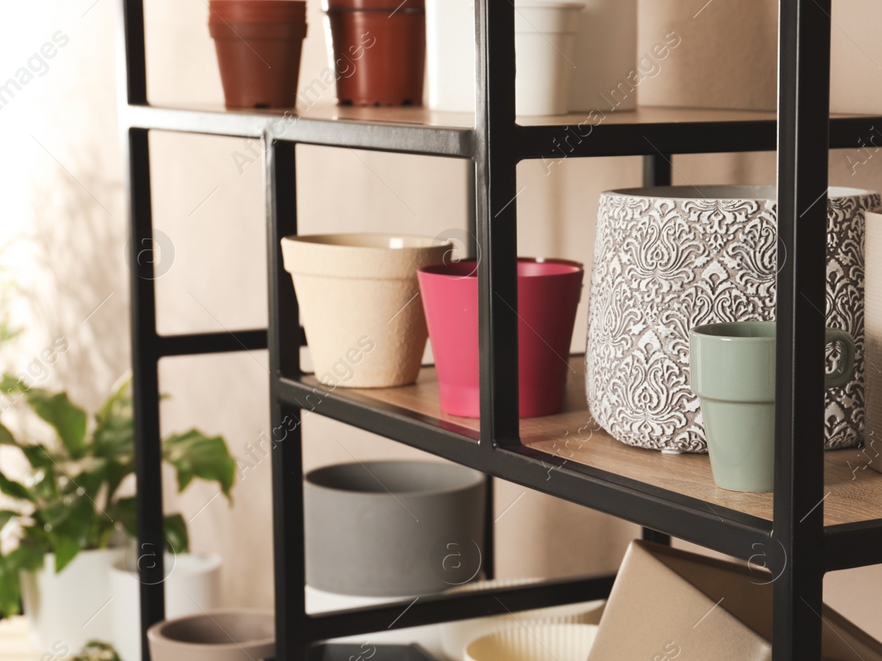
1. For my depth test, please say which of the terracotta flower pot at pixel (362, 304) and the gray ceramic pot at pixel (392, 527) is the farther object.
gray ceramic pot
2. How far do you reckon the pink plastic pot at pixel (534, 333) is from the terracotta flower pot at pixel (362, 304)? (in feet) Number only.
0.6
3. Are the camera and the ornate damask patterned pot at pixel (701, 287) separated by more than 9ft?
Nope
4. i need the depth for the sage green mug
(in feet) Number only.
4.1
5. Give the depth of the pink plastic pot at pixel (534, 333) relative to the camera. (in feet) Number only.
5.0
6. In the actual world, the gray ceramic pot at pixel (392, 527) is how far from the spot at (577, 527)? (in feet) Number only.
0.9
